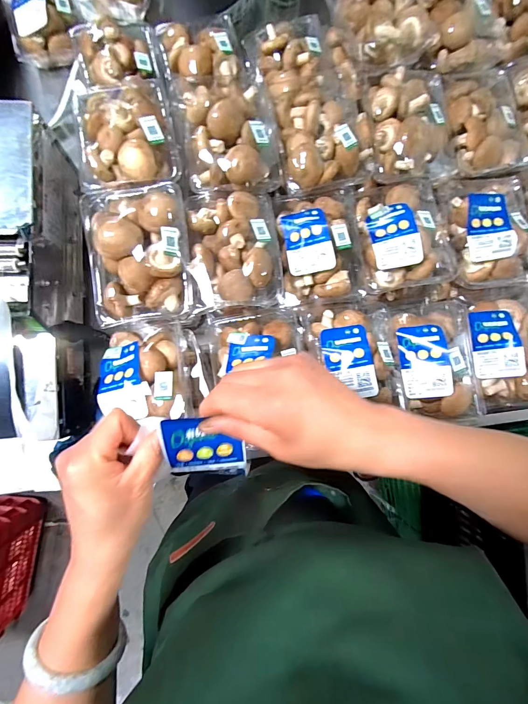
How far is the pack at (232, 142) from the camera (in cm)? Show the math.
Opposite edges: (213, 80), (213, 191)
Real span ≈ 15.4 cm
Apparent span = 191 − 80 = 111 px
Focal length ≈ 340 px
Distance = focal length × real span / apparent span = 340 × 15.4 / 111 = 47.2 cm
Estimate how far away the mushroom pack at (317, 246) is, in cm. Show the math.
Opposite edges: (311, 195), (325, 302)
Real span ≈ 15.6 cm
Apparent span = √((325 − 311)² + (302 − 195)²) = 108 px
Distance = focal length × real span / apparent span = 340 × 15.6 / 108 = 49.1 cm
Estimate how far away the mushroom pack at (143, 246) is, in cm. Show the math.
Opposite edges: (131, 189), (147, 317)
Real span ≈ 16.5 cm
Apparent span = √((147 − 131)² + (317 − 189)²) = 129 px
Distance = focal length × real span / apparent span = 340 × 16.5 / 129 = 43.5 cm
